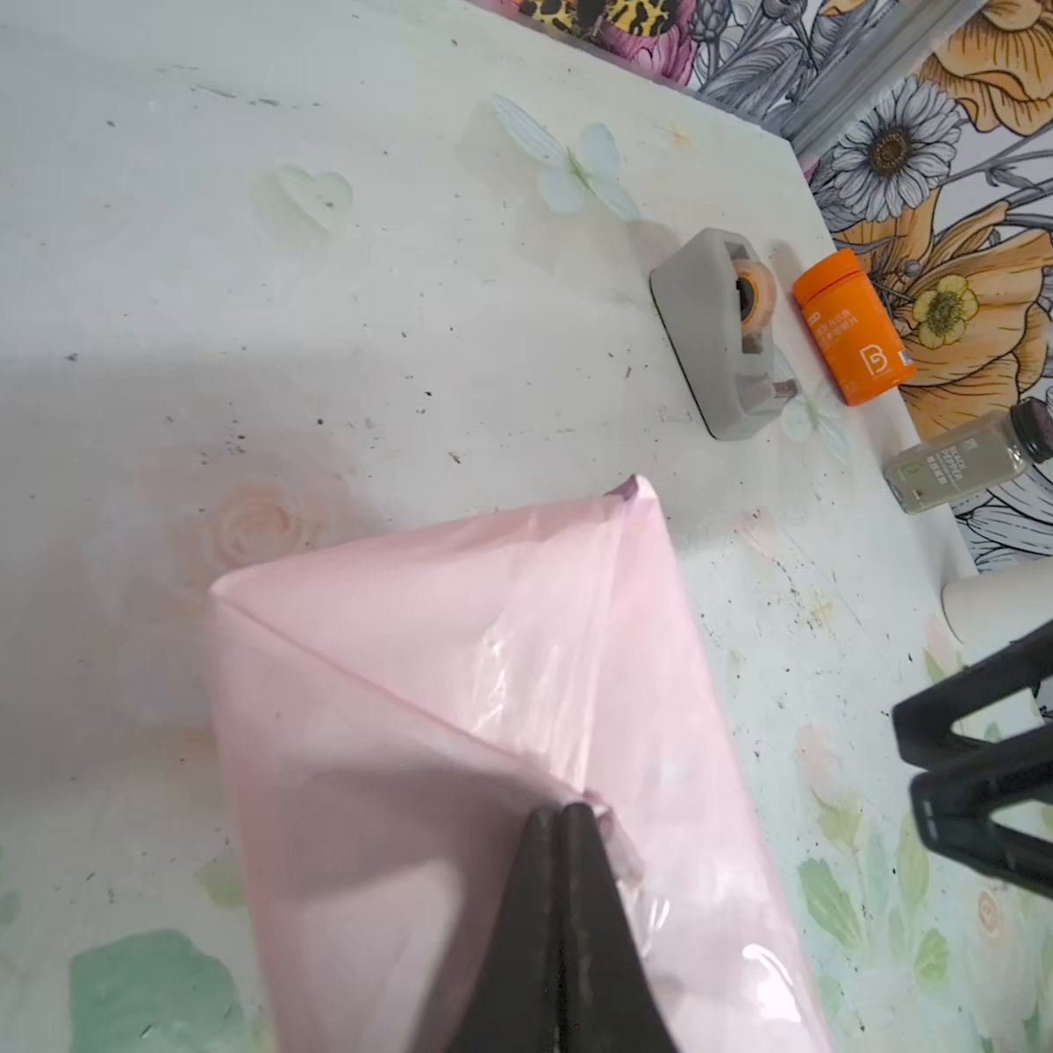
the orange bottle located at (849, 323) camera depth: 46.3 cm
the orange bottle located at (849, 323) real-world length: 10.9 cm
